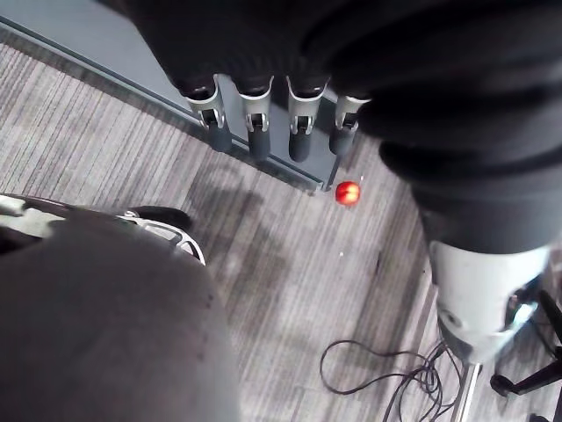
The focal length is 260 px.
**Question:** The spot at pixel column 380, row 355 further away than the spot at pixel column 242, row 265?
**Answer:** Yes.

**Question:** What's the distance from my viewpoint to the small red light seen at column 349, row 192 (cm)?
**Answer:** Measured from the camera, the small red light seen at column 349, row 192 is 66.3 centimetres away.

**Question:** Work out how far the spot at pixel column 91, row 180 is from the camera's viewpoint. Give it in cm.
**Answer:** The camera depth at the spot at pixel column 91, row 180 is 51.4 centimetres.

